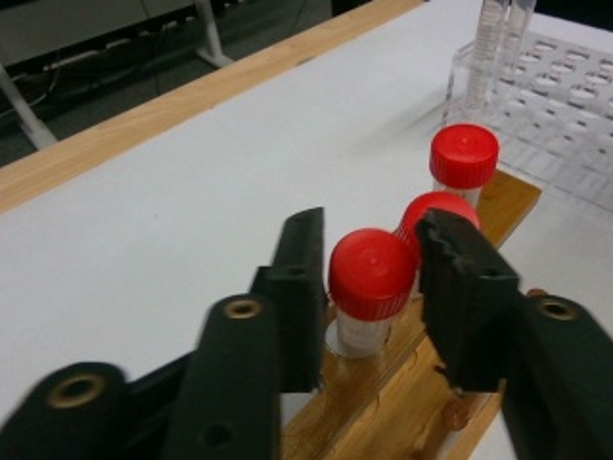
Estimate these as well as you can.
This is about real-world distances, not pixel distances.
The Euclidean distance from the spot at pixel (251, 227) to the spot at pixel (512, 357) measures 24.0 centimetres.
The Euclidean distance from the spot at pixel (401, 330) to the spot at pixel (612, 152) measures 21.5 centimetres.
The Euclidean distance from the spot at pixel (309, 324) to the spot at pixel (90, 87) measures 197.6 centimetres.
